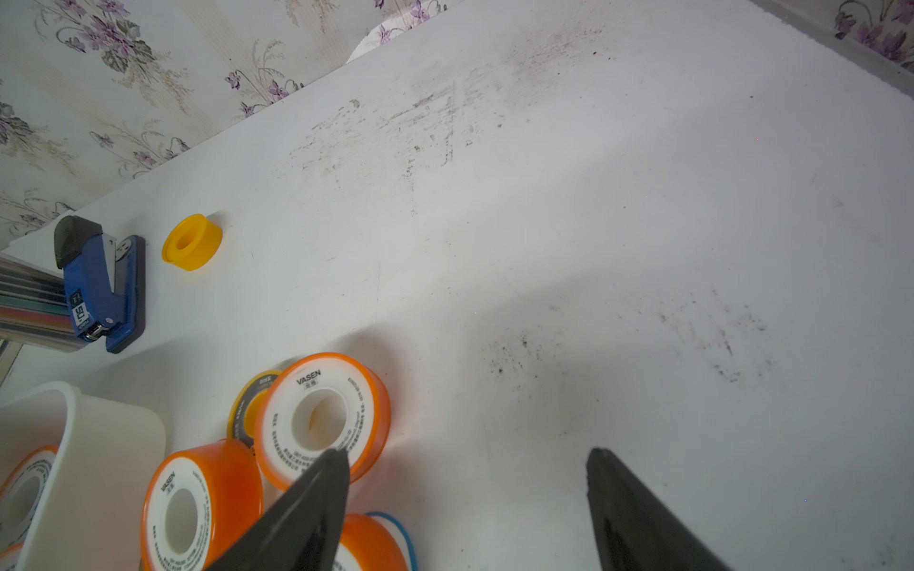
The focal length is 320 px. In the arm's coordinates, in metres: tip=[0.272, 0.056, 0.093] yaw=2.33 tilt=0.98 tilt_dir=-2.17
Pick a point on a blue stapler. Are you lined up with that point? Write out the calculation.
Blue stapler: pixel (99, 291)
Where the gripper would land if lowered straight down: (512, 466)
Offset right in the image: about -0.386 m
Offset up in the image: about 0.136 m
Image right, in the arm's axes = (cos(yaw), sin(yaw)) = (cos(2.33), sin(2.33)) = (-0.688, 0.725)
Image up, in the arm's axes = (-sin(yaw), cos(yaw)) = (-0.725, -0.688)
Move = offset right * image right + offset up * image up = -0.386 * (-0.688, 0.725) + 0.136 * (-0.725, -0.688) = (0.167, -0.373) m
Goal = tip + move = (0.272, 0.056) + (0.167, -0.373) = (0.439, -0.317) m
Distance to move = sqrt(0.167^2 + (-0.373)^2) = 0.409 m
Lined up (within 0.02 m)? 0.409 >= 0.02, so no
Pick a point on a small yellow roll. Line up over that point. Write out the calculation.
Small yellow roll: pixel (192, 242)
Where the gripper would land if lowered straight down: (512, 466)
Offset right in the image: about -0.312 m
Offset up in the image: about 0.184 m
Image right, in the arm's axes = (cos(yaw), sin(yaw)) = (cos(2.33), sin(2.33)) = (-0.688, 0.725)
Image up, in the arm's axes = (-sin(yaw), cos(yaw)) = (-0.725, -0.688)
Move = offset right * image right + offset up * image up = -0.312 * (-0.688, 0.725) + 0.184 * (-0.725, -0.688) = (0.081, -0.353) m
Goal = tip + move = (0.272, 0.056) + (0.081, -0.353) = (0.353, -0.297) m
Distance to move = sqrt(0.081^2 + (-0.353)^2) = 0.362 m
Lined up before the move (within 0.02 m)? 0.362 >= 0.02, so no
